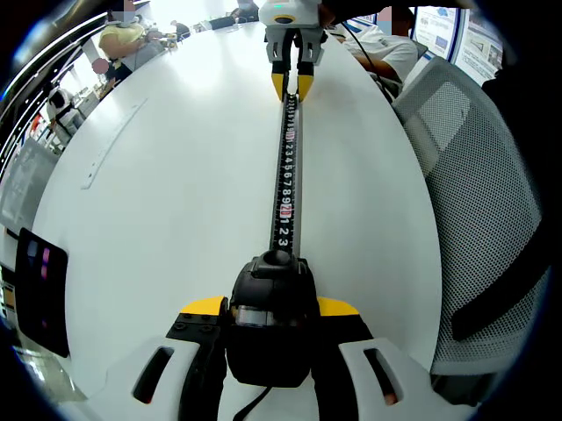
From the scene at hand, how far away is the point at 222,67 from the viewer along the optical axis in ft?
1.207

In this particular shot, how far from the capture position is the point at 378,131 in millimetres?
230

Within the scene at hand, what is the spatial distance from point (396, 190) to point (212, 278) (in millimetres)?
223

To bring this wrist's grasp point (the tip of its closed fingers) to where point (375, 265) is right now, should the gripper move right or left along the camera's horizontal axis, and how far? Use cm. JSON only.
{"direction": "right", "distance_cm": 9.2}

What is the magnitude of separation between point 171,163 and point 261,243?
0.175 m

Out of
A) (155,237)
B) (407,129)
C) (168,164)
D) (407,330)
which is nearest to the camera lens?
(407,330)

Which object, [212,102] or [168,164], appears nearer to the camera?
[168,164]

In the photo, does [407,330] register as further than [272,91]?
No

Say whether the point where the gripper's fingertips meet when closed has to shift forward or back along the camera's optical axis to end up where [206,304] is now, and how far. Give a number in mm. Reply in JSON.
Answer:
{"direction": "back", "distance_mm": 23}

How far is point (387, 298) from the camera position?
143 millimetres

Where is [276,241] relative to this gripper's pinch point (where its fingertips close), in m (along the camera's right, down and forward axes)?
(-0.004, -0.034, 0.054)

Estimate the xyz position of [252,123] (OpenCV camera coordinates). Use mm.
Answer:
(-35, -133, 246)

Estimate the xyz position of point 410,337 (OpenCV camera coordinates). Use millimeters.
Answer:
(137, 126, 122)

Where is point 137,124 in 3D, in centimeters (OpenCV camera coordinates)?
(-31.2, -20.2, 29.4)

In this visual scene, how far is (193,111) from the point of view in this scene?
277 mm

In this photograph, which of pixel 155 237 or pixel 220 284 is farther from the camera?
pixel 155 237

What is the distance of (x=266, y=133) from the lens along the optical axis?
23.4 centimetres

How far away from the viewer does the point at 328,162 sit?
0.682 feet

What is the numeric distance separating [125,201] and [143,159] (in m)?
0.078

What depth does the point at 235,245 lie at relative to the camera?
0.573 feet

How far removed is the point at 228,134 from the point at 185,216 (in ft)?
0.422

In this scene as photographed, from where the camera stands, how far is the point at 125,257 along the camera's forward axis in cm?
17.2

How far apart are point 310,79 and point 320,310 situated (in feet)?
0.936

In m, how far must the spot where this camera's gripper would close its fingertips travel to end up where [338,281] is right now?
0.065

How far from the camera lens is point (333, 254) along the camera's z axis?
0.542 ft

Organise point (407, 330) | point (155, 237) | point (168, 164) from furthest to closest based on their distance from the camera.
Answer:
point (168, 164), point (155, 237), point (407, 330)

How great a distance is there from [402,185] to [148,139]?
409 mm
